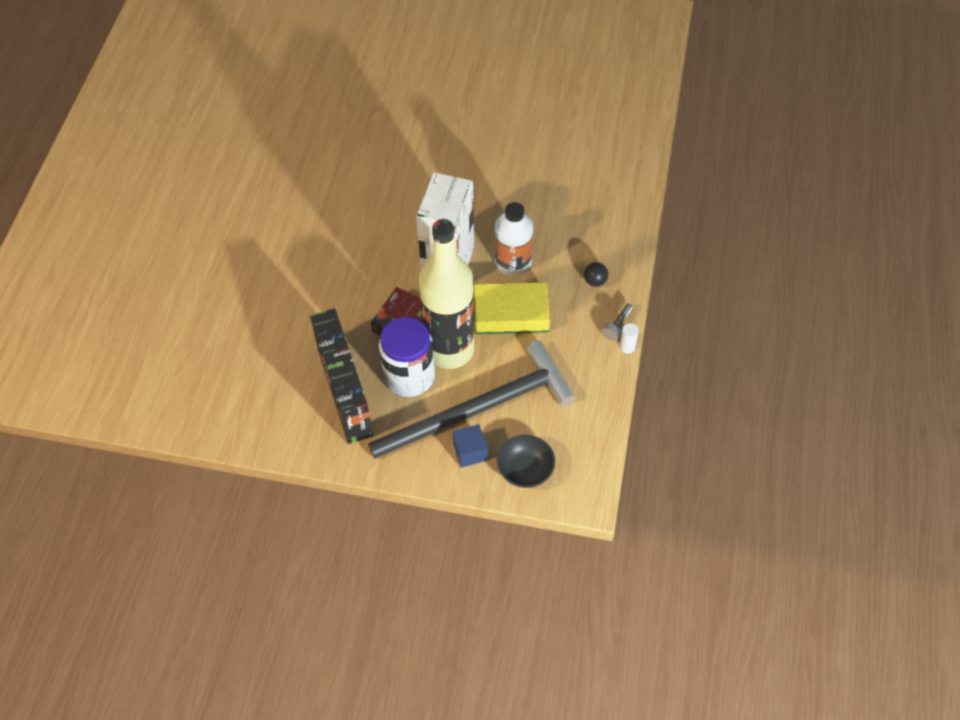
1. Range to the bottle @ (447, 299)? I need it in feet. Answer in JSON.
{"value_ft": 5.5}
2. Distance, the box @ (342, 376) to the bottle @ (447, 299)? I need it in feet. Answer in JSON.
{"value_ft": 0.6}
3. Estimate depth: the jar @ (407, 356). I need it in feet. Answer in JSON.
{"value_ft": 5.6}
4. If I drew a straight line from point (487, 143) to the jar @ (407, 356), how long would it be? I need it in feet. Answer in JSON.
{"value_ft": 1.7}
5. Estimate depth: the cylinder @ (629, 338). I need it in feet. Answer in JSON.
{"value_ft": 5.9}
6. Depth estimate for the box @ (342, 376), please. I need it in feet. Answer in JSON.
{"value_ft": 5.6}
